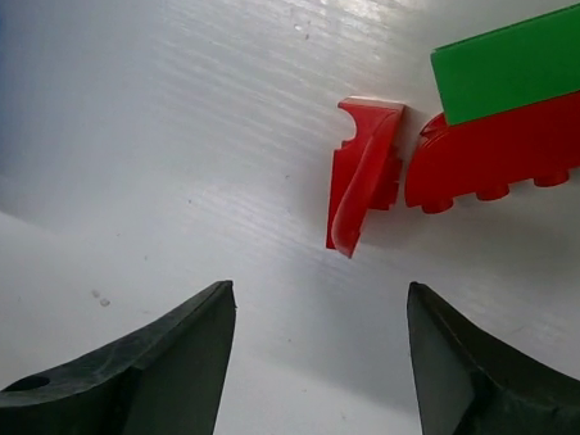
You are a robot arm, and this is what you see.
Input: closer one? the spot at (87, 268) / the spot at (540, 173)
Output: spot at (540, 173)
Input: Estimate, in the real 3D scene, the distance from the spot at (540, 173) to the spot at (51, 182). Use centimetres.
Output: 17.9
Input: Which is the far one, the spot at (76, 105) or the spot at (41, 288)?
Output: spot at (41, 288)
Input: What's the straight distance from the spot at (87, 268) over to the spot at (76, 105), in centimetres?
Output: 6.7
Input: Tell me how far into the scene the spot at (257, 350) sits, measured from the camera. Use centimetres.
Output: 20.9
